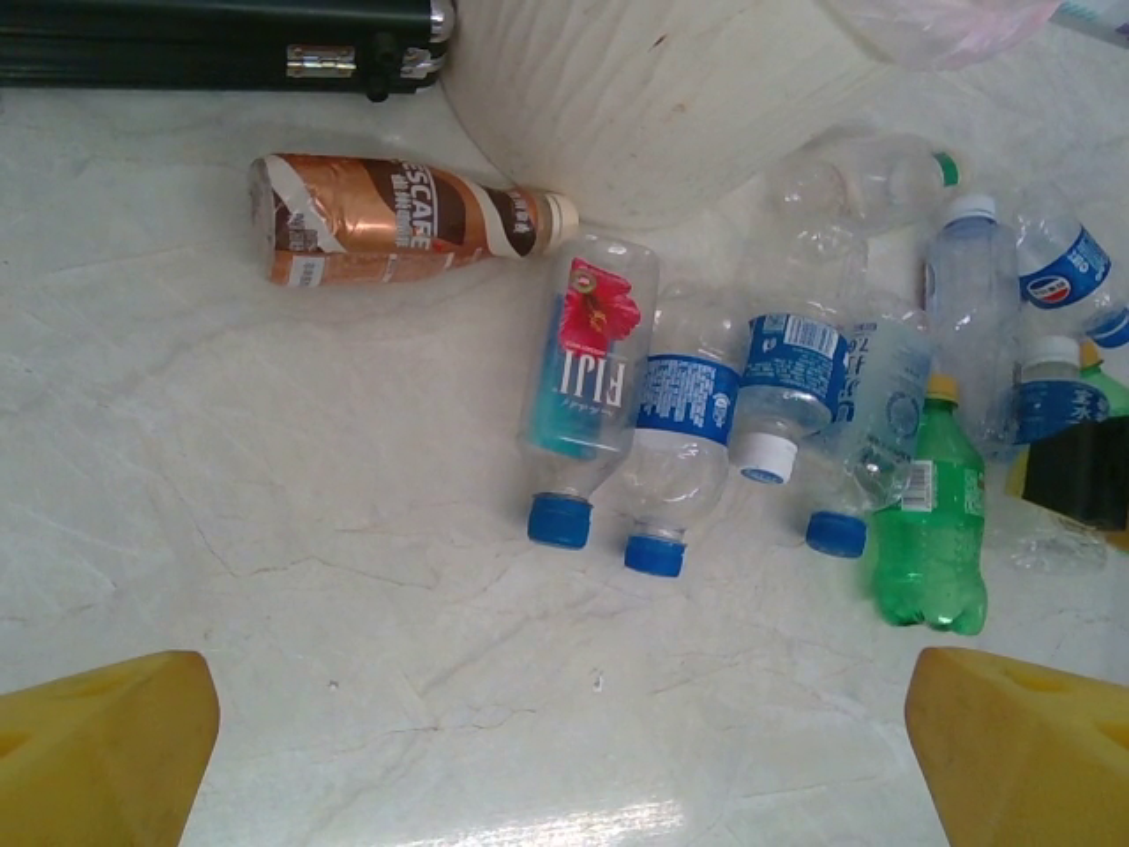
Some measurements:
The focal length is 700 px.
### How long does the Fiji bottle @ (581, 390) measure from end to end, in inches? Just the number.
6.4

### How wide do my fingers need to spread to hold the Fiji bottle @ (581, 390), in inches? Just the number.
2.1

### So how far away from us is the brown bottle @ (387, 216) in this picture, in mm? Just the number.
312

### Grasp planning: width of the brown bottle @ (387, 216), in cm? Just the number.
5.4

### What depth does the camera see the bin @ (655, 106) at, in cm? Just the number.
29.9

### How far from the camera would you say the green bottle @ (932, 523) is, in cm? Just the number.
41.1

